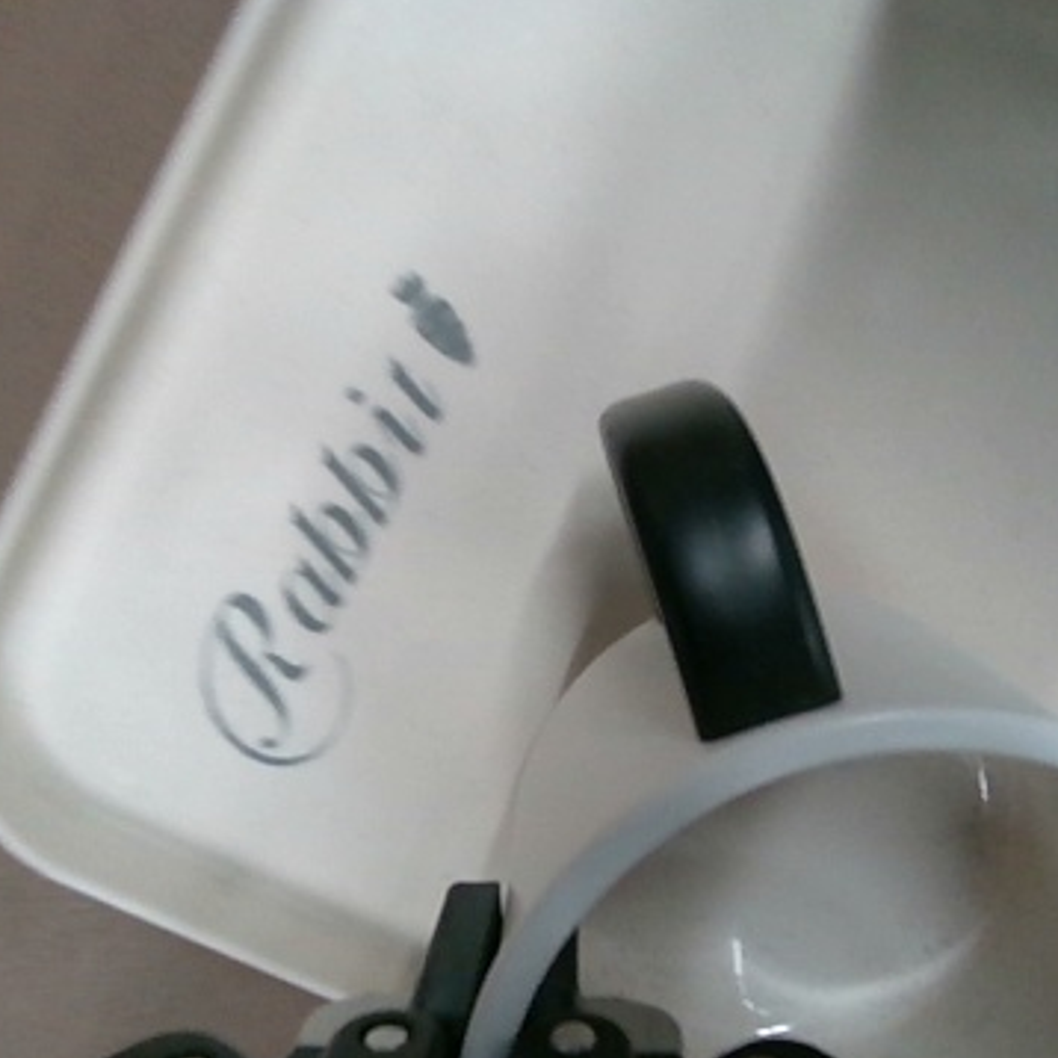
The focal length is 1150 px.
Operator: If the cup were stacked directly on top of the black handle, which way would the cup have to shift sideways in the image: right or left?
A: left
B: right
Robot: A: left
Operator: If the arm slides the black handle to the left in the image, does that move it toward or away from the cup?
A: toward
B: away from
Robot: B: away from
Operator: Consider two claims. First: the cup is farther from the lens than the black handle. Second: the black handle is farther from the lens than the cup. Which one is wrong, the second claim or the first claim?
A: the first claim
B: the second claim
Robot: B: the second claim
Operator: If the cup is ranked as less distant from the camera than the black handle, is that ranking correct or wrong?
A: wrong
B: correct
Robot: A: wrong
